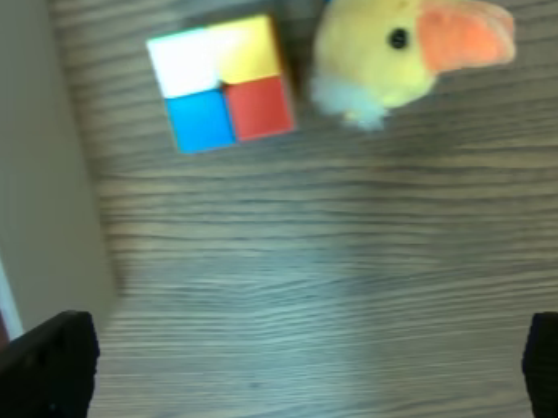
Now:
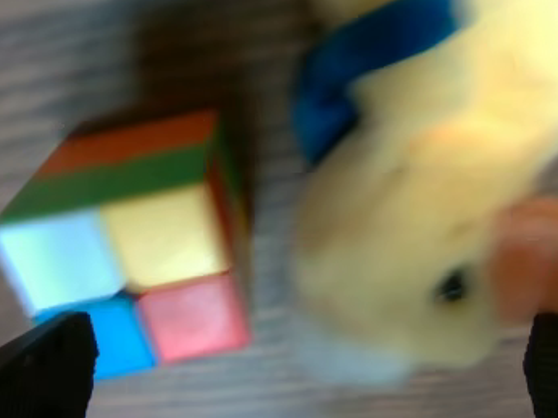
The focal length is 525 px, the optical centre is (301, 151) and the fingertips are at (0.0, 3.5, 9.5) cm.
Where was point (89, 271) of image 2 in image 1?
[199, 73]
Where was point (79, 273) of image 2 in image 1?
[193, 74]
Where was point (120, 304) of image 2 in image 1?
[215, 93]
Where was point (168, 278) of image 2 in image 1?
[244, 79]
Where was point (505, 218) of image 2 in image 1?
[427, 1]
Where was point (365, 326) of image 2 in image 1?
[351, 66]
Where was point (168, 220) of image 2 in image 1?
[246, 38]
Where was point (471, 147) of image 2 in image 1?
out of view
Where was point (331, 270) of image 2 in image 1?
[333, 36]
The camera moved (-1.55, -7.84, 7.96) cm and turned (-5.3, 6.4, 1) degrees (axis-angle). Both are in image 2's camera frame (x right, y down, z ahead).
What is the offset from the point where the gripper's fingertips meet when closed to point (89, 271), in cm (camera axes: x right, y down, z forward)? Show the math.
Same point in image 1: (199, 73)
Lens distortion: small
Without the rotation = (199, 73) rotated by (5.3, -6.4, -1) degrees = (132, 22)
Shift in y = 22 - 271 = -249 px
Pixels from centre = 22 - 151 = -129 px
Depth = (focal length * move down - pixels from centre * move ahead) / shift = (525 * (-7.84) - (-129) * 7.96) / (-249) = (-4116 - (-1026.84)) / (-249) = -3089.16 / (-249) = 12.4 cm
Right of the camera = (x - centre x) * depth / focal length = (89 - 301) * 12.4 / 525 = -5.0 cm
Down from the camera = (y - centre y) * depth / focal length = (271 - 151) * 12.4 / 525 = 2.8 cm
From the fingertips = (right, down, depth) - fingertips = (-5.0, 2.8, 12.4) - (0.0, 3.5, 9.5) = (-5.0, -0.7, 2.9) cm
Between the fingers? no
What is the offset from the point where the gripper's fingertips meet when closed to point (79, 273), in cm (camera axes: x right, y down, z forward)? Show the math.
Same point in image 1: (193, 74)
Lens distortion: small
Without the rotation = (193, 74) rotated by (5.3, -6.4, -1) degrees = (126, 23)
Shift in y = 23 - 273 = -250 px
Pixels from centre = 23 - 151 = -128 px
Depth = (focal length * move down - pixels from centre * move ahead) / shift = (525 * (-7.84) - (-128) * 7.96) / (-250) = (-4116 - (-1018.88)) / (-250) = -3097.12 / (-250) = 12.4 cm
Right of the camera = (x - centre x) * depth / focal length = (79 - 301) * 12.4 / 525 = -5.2 cm
Down from the camera = (y - centre y) * depth / focal length = (273 - 151) * 12.4 / 525 = 2.9 cm
From the fingertips = (right, down, depth) - fingertips = (-5.2, 2.9, 12.4) - (0.0, 3.5, 9.5) = (-5.2, -0.6, 2.9) cm
Between the fingers? no
